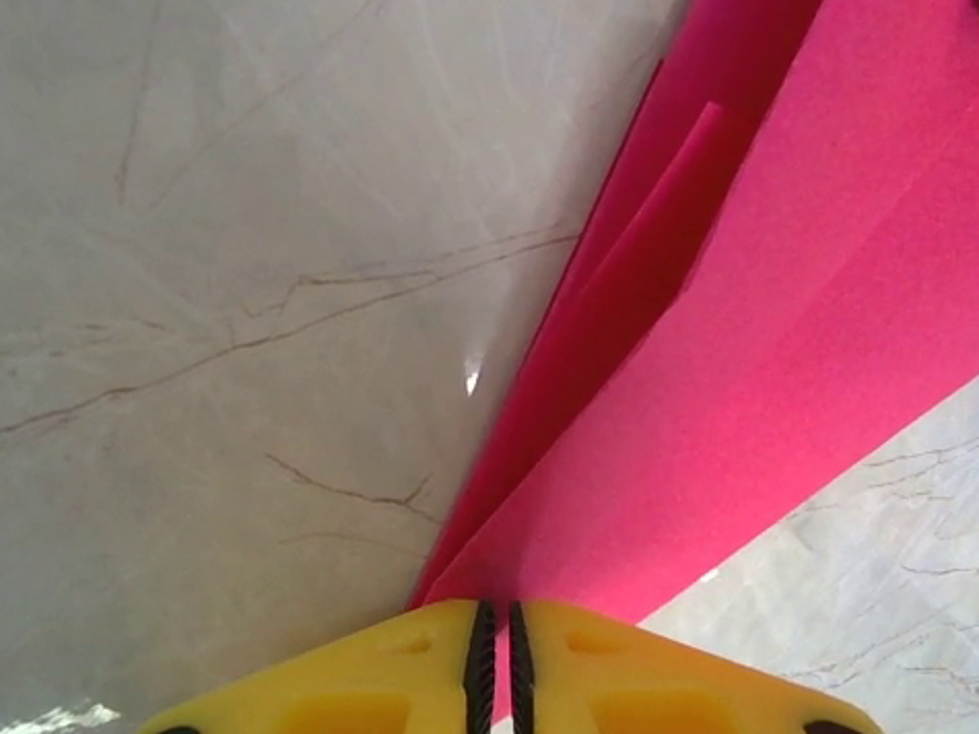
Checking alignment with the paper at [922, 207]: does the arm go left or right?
Confirmed: right.
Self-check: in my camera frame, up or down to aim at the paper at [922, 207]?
Up in the wrist-cam view.
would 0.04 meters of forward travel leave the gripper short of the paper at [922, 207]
No
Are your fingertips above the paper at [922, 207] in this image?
No.
